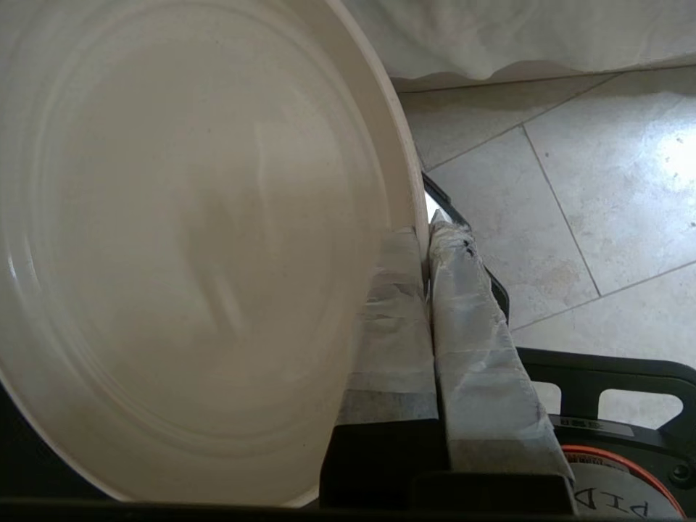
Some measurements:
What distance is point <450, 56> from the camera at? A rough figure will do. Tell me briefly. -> It's about 0.51 m away.
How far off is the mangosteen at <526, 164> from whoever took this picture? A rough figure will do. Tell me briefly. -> This image doesn't seem to have a mangosteen in it.
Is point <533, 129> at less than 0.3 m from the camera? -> No
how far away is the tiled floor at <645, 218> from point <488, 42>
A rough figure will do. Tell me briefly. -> It comes to 0.46 m.
